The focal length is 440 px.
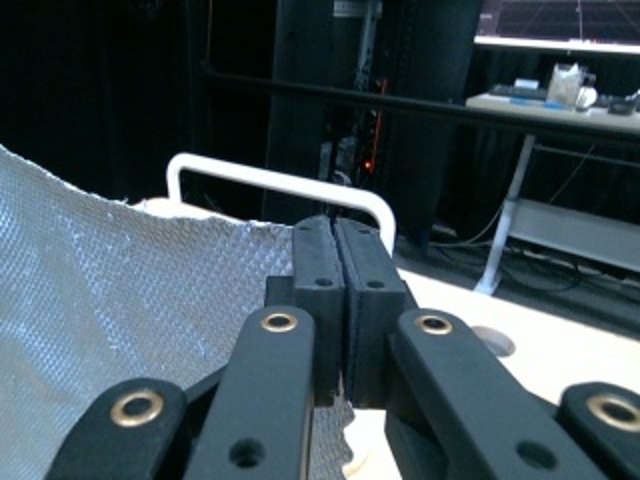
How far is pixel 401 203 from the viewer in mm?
1909

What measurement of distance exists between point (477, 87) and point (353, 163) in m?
0.61

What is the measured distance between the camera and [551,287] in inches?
69.77

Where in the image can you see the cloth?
[93,301]

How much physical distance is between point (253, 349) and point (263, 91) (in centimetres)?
134.4

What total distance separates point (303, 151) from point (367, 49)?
68.3cm

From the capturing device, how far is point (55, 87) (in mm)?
1112

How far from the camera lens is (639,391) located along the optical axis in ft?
1.29

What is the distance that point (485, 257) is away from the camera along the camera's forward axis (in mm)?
1967

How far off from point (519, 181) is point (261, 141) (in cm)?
98.3

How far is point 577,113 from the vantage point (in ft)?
3.56

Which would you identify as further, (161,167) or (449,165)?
(449,165)

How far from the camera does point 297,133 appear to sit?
5.407ft

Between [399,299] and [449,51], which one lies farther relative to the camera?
[449,51]

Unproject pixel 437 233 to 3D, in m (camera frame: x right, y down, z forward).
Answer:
(0.559, -0.034, 2.129)

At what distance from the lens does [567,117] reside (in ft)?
3.43

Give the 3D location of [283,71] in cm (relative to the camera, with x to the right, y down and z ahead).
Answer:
(-13.8, -61.9, 158.4)

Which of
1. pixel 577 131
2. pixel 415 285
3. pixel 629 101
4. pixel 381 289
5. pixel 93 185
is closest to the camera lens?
pixel 381 289
